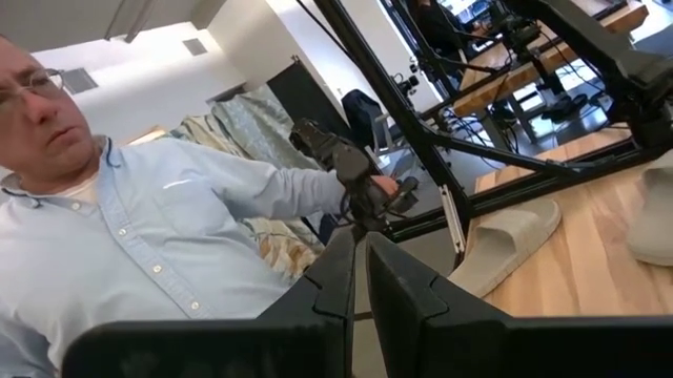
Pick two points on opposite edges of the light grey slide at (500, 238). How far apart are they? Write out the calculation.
Physical size ≈ 8.9 cm
Edge pixels: (485, 222), (522, 262)
Size in the image = sqrt((522 - 485)^2 + (262 - 222)^2) = 54 px
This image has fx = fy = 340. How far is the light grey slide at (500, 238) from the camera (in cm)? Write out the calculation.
Distance from the camera = focal length * physical size / size in the image = 340 * 8.9 / 54 = 56.0 cm
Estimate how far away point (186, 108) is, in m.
3.603
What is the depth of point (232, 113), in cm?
308.7
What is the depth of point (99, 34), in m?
3.367
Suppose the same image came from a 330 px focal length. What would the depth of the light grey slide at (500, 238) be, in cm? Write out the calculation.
Distance from the camera = focal length * physical size / size in the image = 330 * 8.9 / 54 = 54.4 cm
